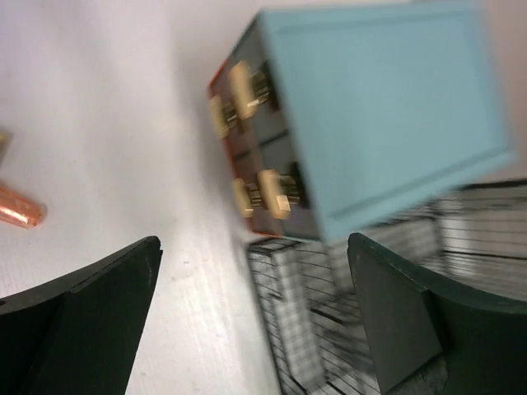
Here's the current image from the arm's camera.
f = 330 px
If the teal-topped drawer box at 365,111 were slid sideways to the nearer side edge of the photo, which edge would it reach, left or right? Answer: right
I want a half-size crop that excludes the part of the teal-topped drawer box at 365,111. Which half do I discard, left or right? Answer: right
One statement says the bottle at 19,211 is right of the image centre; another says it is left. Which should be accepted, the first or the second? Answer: the second
